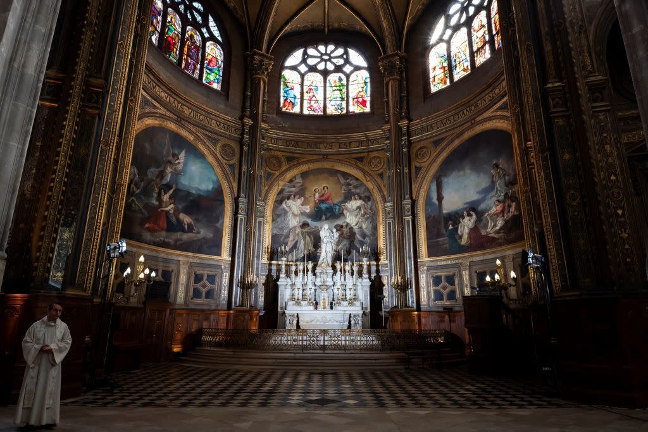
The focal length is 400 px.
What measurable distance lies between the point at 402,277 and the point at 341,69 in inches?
520

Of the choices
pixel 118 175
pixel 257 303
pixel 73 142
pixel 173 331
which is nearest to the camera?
pixel 73 142

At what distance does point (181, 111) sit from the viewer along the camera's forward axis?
1884 centimetres

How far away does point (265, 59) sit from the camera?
73.9 feet

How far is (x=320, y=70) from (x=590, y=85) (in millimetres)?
17700

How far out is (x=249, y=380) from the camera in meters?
10.4

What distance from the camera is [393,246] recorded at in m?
20.1

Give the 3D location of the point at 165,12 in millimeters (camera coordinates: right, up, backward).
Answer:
(-7368, 9472, -18703)

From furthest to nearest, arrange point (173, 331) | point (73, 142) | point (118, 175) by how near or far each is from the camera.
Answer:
point (173, 331)
point (118, 175)
point (73, 142)

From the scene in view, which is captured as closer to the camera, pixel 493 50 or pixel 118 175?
pixel 118 175

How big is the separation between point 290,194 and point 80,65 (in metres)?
13.8

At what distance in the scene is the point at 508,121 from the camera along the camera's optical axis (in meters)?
16.1

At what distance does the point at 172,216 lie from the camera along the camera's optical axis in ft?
57.6

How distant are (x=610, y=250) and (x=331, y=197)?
15279mm

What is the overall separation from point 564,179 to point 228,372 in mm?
10256

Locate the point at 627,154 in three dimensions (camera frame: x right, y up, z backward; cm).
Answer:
(827, 169, -1096)

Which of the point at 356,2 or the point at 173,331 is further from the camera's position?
the point at 356,2

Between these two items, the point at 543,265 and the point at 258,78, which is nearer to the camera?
the point at 543,265

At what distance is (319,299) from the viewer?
19.4 metres

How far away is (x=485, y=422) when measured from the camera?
6098 millimetres

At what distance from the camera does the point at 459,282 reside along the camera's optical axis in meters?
17.8

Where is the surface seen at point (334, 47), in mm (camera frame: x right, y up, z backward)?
(646, 10413, -24891)

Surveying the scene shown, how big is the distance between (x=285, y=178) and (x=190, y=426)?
1711 cm
